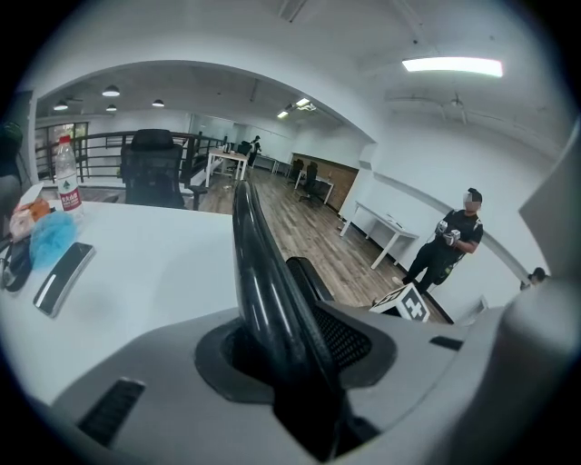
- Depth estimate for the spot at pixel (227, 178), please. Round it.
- I'd say 365 cm.
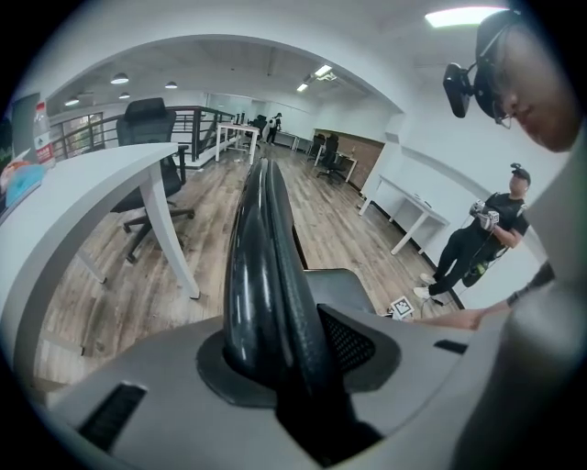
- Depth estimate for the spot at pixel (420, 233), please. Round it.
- I'd say 203 cm.
